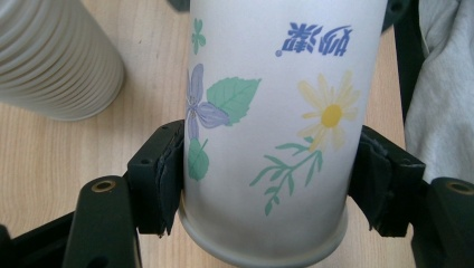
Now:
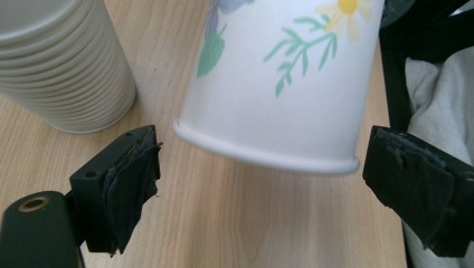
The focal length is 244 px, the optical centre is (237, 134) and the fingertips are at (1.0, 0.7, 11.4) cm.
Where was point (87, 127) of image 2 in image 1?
[81, 114]
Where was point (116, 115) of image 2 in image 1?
[108, 97]
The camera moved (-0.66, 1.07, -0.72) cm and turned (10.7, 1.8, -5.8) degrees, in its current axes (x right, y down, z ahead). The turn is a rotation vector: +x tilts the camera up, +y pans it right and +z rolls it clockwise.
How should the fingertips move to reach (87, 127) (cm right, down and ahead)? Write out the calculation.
Match in image 1: (81, 114)
Lens distortion: small
Without the rotation = (81, 114) rotated by (-10.7, -1.8, 5.8) degrees = (71, 143)
Parallax in x = 71 - 87 = -16 px
Pixels from centre = 71 - 237 = -166 px
Depth = (focal length * move right - pixels from centre * move ahead) / parallax = (244 * (-0.66) - (-166) * (-0.72)) / (-16) = (-161.04 - 119.52) / (-16) = -280.56 / (-16) = 17.5 cm
Right of the camera = (x - centre x) * depth / focal length = (87 - 237) * 17.5 / 244 = -10.8 cm
Down from the camera = (y - centre y) * depth / focal length = (127 - 134) * 17.5 / 244 = -0.5 cm
Offset = (right, down, depth) - fingertips = (-10.8, -0.5, 17.5) - (1.0, 0.7, 11.4) = (-11.8, -1.2, 6.1) cm
Between the fingers? no
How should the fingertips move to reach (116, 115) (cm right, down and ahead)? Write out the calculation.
Match in image 1: (108, 97)
Lens distortion: small
Without the rotation = (108, 97) rotated by (-10.7, -1.8, 5.8) degrees = (102, 129)
Parallax in x = 102 - 116 = -14 px
Pixels from centre = 102 - 237 = -135 px
Depth = (focal length * move right - pixels from centre * move ahead) / parallax = (244 * (-0.66) - (-135) * (-0.72)) / (-14) = (-161.04 - 97.2) / (-14) = -258.24 / (-14) = 18.4 cm
Right of the camera = (x - centre x) * depth / focal length = (116 - 237) * 18.4 / 244 = -9.1 cm
Down from the camera = (y - centre y) * depth / focal length = (115 - 134) * 18.4 / 244 = -1.4 cm
Offset = (right, down, depth) - fingertips = (-9.1, -1.4, 18.4) - (1.0, 0.7, 11.4) = (-10.1, -2.1, 7.0) cm
Between the fingers? no
